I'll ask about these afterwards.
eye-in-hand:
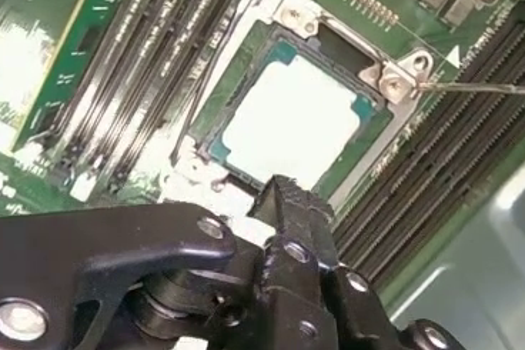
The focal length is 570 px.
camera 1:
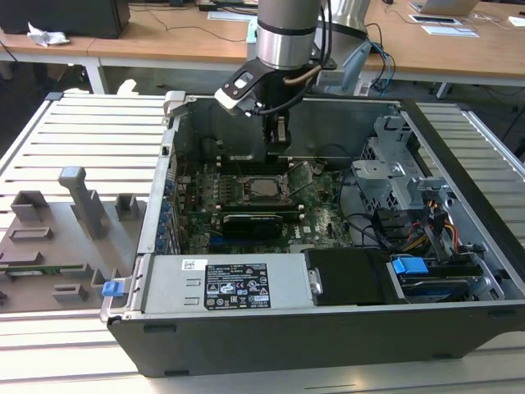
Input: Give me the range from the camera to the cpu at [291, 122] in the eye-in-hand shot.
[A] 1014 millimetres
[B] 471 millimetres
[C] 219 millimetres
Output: [C] 219 millimetres
